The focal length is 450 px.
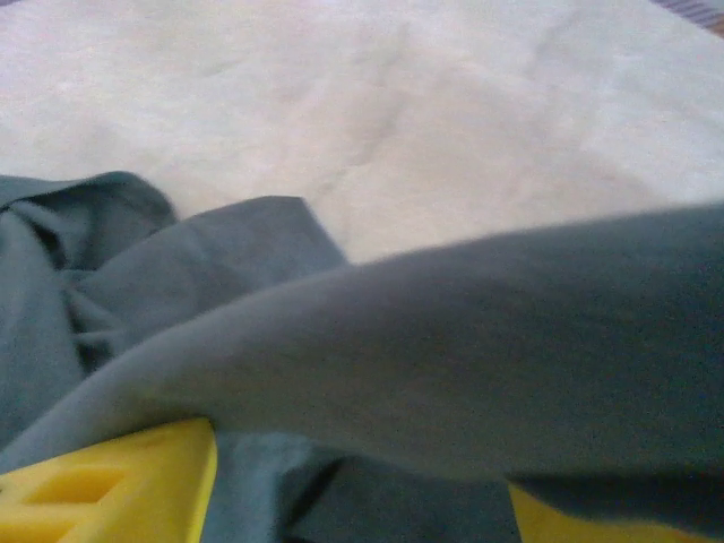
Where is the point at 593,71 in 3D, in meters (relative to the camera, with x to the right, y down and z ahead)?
(0.218, -0.184, 0.403)

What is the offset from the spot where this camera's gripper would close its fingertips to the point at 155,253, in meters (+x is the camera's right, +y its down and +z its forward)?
(-0.109, -0.046, 0.147)

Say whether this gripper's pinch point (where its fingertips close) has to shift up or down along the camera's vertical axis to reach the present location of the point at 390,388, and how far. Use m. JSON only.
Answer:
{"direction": "up", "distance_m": 0.018}

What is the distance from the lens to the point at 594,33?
1.413ft

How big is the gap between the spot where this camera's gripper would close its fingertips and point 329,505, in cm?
14.1

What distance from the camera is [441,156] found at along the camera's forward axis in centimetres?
34.0

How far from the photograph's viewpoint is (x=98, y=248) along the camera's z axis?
26.0cm

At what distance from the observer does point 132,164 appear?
0.316 meters

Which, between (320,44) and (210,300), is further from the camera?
(320,44)

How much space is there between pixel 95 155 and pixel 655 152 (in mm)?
435

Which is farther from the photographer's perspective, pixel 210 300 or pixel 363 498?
pixel 210 300

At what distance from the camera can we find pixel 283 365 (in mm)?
70

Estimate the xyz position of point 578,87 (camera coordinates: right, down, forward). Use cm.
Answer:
(19.8, -16.4, 39.0)

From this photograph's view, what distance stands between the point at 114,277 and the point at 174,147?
137 millimetres

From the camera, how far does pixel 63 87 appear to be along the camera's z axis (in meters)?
0.347

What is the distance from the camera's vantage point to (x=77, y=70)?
14.02 inches

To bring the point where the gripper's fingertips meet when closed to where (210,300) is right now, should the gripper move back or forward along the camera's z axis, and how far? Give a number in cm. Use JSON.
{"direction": "forward", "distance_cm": 14.6}

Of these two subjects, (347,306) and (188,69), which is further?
(188,69)

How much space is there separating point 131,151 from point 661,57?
18.92 inches

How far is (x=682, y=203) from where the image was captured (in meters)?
0.335

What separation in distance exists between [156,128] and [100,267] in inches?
5.30

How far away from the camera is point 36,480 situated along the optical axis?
0.216ft

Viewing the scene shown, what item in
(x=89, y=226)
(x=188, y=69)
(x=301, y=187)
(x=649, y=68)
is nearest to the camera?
(x=89, y=226)

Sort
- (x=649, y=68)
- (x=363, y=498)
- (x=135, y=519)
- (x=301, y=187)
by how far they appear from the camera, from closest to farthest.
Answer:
(x=135, y=519)
(x=363, y=498)
(x=301, y=187)
(x=649, y=68)

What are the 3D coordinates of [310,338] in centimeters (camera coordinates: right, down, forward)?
(-0.7, 1.0, 6.7)

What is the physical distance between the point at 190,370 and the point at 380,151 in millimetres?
288

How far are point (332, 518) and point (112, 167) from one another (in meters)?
0.271
